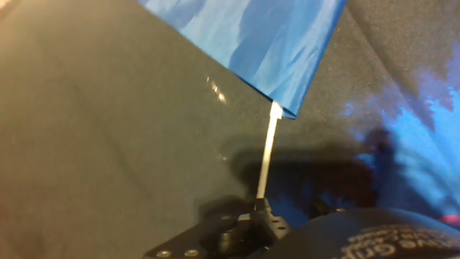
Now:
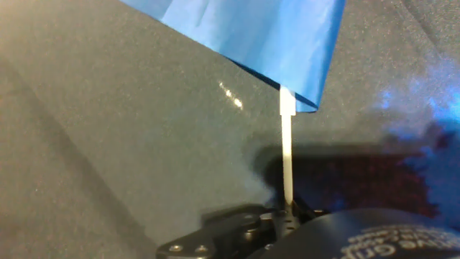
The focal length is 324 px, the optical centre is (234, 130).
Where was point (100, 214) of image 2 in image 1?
[117, 181]
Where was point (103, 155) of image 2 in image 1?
[123, 135]
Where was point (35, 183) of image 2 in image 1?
[66, 154]
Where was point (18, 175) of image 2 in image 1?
[52, 146]
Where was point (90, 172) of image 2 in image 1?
[111, 148]
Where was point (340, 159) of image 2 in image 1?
[305, 152]
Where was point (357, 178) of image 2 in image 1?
[317, 167]
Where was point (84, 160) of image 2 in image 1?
[107, 138]
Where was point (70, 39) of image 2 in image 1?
[104, 42]
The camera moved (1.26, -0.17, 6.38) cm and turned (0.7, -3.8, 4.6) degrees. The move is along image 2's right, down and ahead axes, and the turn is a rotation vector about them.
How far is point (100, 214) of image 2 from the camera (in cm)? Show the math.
In image 1: (117, 181)
Lens distortion: small
Without the rotation = (117, 181) rotated by (-0.7, 3.8, -4.6) degrees = (145, 192)
Parallax in x = 145 − 100 = 45 px
Pixels from centre = 145 − 234 = -89 px
Depth = (focal length × move right − pixels from centre × move ahead) ÷ parallax = (324 × 1.26 − (-89) × 6.38) ÷ 45 = (408.24 − (-567.82)) ÷ 45 = 976.06 ÷ 45 = 21.7 cm
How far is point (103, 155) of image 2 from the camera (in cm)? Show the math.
In image 1: (123, 135)
Lens distortion: small
Without the rotation = (123, 135) rotated by (-0.7, 3.8, -4.6) degrees = (147, 147)
Parallax in x = 147 − 103 = 44 px
Pixels from centre = 147 − 234 = -87 px
Depth = (focal length × move right − pixels from centre × move ahead) ÷ parallax = (324 × 1.26 − (-87) × 6.38) ÷ 44 = (408.24 − (-555.06)) ÷ 44 = 963.3 ÷ 44 = 21.9 cm
